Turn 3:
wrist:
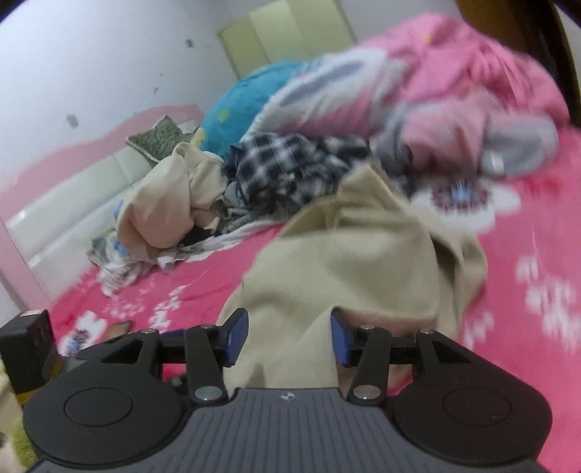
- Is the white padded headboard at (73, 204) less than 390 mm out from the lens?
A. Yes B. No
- B.
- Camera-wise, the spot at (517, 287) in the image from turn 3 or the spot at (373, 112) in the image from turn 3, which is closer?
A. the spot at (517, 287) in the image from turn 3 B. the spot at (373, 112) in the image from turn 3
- A.
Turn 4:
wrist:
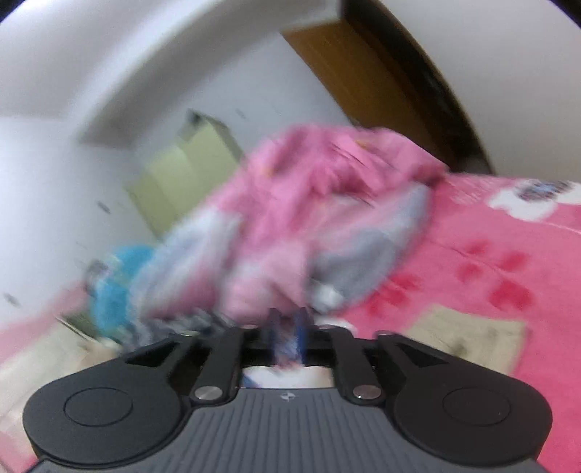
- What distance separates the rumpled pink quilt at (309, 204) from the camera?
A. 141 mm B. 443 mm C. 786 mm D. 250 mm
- C.
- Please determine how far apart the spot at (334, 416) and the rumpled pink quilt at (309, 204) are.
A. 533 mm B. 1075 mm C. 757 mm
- C.
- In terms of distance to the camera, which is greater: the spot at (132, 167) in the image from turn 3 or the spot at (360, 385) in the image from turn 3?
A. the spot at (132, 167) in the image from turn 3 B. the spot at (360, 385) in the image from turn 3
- A.
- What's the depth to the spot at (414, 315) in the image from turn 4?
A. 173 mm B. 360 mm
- B.
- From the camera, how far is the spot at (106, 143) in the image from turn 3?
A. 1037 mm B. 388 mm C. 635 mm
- A.
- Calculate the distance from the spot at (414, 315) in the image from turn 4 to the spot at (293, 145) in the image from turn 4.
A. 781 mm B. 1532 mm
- A.
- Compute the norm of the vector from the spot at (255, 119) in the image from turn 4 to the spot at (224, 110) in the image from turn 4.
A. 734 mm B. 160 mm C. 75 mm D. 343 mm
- D.
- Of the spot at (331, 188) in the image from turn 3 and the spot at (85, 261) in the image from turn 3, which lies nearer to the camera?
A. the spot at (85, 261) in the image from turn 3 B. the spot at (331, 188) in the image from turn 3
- B.
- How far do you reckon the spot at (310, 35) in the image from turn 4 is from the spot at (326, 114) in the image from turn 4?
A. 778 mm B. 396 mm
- A.
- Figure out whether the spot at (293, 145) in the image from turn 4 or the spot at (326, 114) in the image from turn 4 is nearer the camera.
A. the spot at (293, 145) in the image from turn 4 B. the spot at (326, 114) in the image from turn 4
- A.
